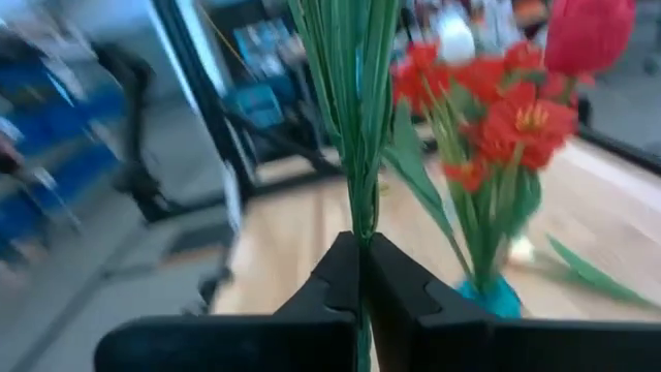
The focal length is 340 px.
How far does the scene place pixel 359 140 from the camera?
9.9 cm

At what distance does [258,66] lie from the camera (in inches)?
105.35

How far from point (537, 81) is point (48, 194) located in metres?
4.168

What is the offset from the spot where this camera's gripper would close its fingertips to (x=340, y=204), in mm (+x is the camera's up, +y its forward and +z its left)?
(-14, 591, -5)

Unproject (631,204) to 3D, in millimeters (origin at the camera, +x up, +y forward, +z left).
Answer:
(-23, 487, -438)

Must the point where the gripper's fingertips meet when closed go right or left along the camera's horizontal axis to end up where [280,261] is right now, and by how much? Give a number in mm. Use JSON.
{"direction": "left", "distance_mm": 101}

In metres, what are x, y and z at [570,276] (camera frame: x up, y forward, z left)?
(-0.108, 0.407, -0.292)

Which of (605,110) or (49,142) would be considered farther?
(49,142)

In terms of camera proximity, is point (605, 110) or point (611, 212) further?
point (605, 110)

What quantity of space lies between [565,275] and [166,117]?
553.5 cm

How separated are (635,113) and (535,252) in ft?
9.647

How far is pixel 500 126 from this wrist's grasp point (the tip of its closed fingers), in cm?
14.3

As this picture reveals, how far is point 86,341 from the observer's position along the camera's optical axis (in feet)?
5.938

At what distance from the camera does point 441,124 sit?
0.230 metres

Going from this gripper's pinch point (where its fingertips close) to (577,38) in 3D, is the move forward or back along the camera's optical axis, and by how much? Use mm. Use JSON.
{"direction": "forward", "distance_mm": 62}

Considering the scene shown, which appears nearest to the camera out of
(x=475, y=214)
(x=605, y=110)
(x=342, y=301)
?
(x=342, y=301)

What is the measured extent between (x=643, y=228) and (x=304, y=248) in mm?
493

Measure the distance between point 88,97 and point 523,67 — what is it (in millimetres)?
4659

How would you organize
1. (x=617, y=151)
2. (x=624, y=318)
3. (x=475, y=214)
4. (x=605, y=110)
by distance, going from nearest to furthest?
(x=475, y=214) < (x=624, y=318) < (x=617, y=151) < (x=605, y=110)

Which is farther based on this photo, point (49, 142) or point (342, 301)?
point (49, 142)

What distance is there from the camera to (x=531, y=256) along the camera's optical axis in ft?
1.477

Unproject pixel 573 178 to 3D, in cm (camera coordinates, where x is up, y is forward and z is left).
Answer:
(1.8, 57.6, -41.8)

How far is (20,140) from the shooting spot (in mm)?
2938

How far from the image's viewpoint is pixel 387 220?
2.000ft

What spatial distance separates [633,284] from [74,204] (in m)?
4.317

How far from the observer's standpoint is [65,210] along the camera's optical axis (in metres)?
3.338

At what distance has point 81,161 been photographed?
3.639 m
